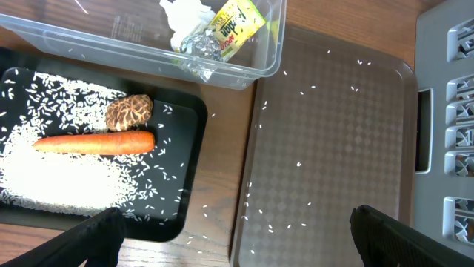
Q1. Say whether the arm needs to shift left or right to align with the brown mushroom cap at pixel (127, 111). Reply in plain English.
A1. In the photo, the brown mushroom cap at pixel (127, 111) is found to the left of the gripper.

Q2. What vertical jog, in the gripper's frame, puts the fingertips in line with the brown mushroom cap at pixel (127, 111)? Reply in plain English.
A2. The up/down move of the end effector in its own frame that lines it up with the brown mushroom cap at pixel (127, 111) is 36 mm down.

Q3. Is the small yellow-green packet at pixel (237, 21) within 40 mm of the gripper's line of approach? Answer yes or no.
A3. no

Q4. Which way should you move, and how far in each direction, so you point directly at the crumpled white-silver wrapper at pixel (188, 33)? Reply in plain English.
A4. To line the gripper up with the crumpled white-silver wrapper at pixel (188, 33), it should move 68 mm left and 51 mm up.

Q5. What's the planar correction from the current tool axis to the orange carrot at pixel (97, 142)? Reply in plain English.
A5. The in-plane displacement from the gripper axis to the orange carrot at pixel (97, 142) amounts to 174 mm left and 67 mm down.

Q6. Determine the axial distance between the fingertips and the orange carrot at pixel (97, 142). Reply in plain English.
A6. The orange carrot at pixel (97, 142) lies ahead of the gripper tips, along the gripper axis, by 188 mm.

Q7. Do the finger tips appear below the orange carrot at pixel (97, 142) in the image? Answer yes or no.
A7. Yes.

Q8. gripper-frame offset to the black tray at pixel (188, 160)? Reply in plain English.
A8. In the end effector's own frame, reaching the black tray at pixel (188, 160) takes a move of 70 mm left, 109 mm down and 215 mm forward.

